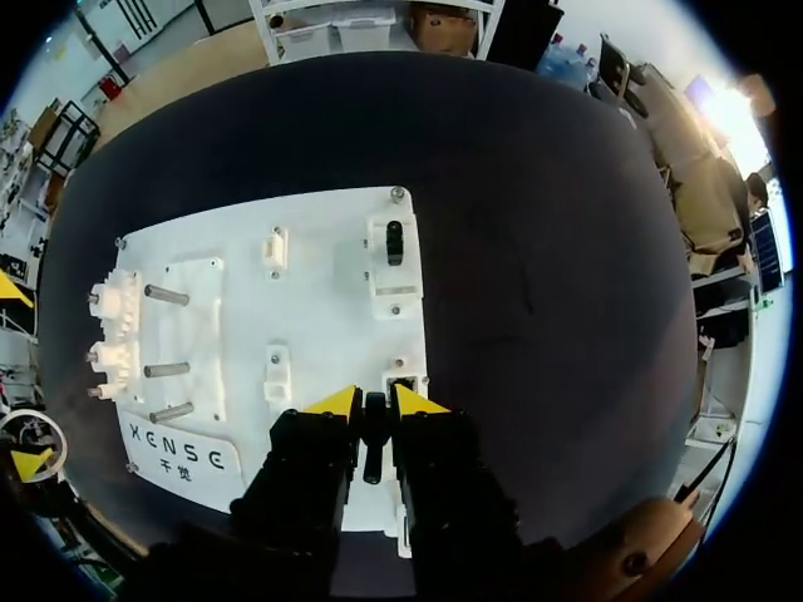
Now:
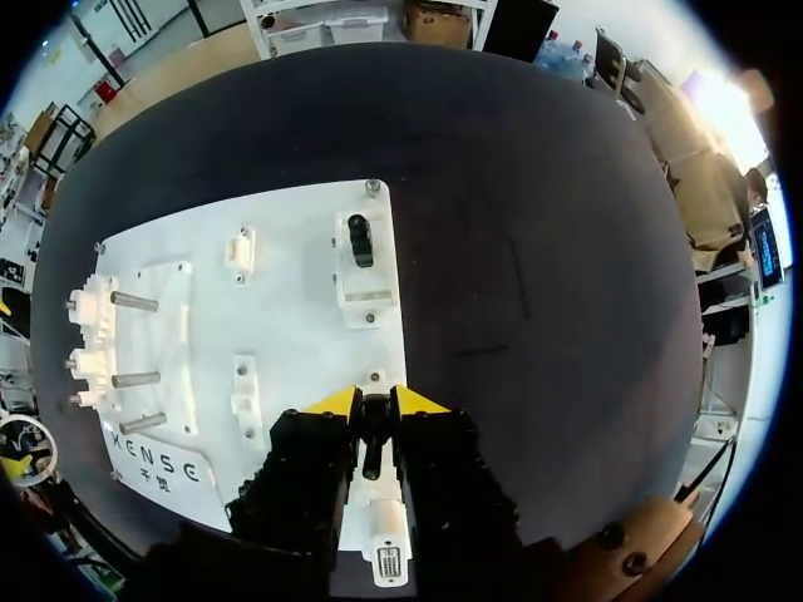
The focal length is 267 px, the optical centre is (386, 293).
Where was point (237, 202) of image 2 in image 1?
[268, 203]
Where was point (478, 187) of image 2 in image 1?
[489, 196]
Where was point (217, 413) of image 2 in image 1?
[248, 400]
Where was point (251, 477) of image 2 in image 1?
hidden
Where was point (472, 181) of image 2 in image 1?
[484, 190]
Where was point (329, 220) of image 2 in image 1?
[359, 222]
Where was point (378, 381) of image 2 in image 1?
[401, 367]
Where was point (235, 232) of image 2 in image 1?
[268, 231]
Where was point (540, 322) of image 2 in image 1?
[542, 317]
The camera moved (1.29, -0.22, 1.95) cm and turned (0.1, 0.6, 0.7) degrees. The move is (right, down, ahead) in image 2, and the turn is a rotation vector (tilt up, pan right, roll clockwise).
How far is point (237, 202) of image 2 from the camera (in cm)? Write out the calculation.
Match in image 1: (268, 203)
Lens distortion: too large to triangulate
Depth ≈ 15.7 cm
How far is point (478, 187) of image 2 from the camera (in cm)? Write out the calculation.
Match in image 1: (489, 196)
Lens distortion: too large to triangulate
Depth ≈ 16.8 cm
